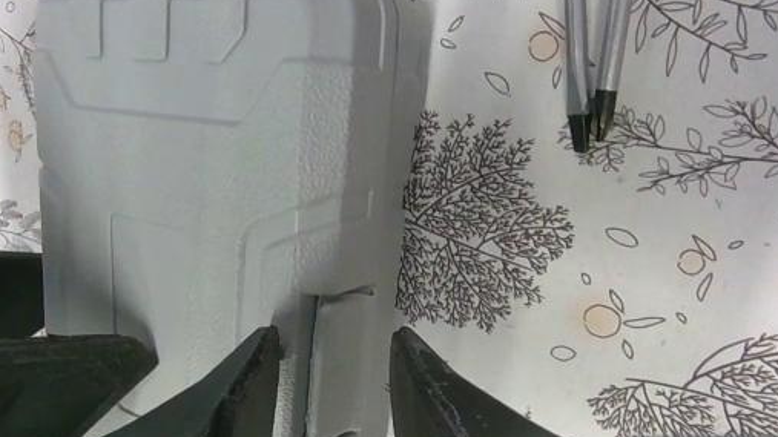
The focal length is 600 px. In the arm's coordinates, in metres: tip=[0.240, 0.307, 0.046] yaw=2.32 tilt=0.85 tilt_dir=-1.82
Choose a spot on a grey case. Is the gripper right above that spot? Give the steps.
Grey case: at (227, 108)
Going straight down, the gripper lands at: (337, 341)
Offset right in the image ≈ -0.025 m
Offset up in the image ≈ 0.056 m
Image right, in the arm's axes = (cos(yaw), sin(yaw)) = (cos(2.32), sin(2.32)) = (-0.681, 0.732)
Image up, in the arm's axes = (-sin(yaw), cos(yaw)) = (-0.732, -0.681)
Move = offset right * image right + offset up * image up = -0.025 * (-0.681, 0.732) + 0.056 * (-0.732, -0.681) = (-0.024, -0.056) m
Goal = tip + move = (0.240, 0.307) + (-0.024, -0.056) = (0.216, 0.251) m
Distance to move = sqrt((-0.024)^2 + (-0.056)^2) = 0.061 m
Lined up (within 0.02 m)? 0.061 >= 0.02, so no
